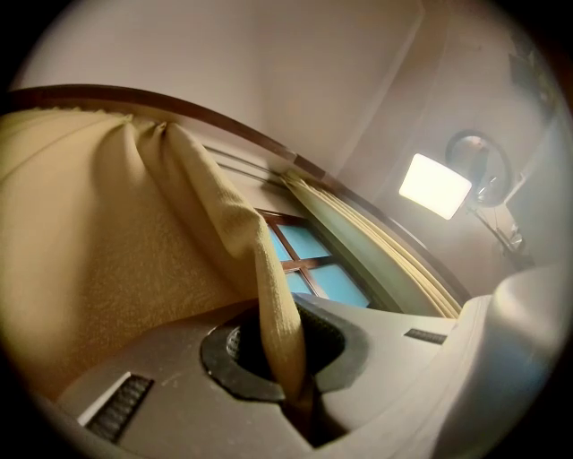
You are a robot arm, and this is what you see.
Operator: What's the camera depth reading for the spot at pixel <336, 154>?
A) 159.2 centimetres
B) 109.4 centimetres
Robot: A
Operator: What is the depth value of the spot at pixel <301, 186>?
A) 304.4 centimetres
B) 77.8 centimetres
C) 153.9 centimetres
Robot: B
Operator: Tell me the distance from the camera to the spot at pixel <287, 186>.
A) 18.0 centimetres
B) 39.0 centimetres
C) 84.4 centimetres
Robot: C
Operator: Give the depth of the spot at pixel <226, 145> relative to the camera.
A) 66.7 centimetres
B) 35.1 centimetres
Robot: A
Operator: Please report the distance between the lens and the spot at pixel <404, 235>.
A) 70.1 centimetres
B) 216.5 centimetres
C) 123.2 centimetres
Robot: A
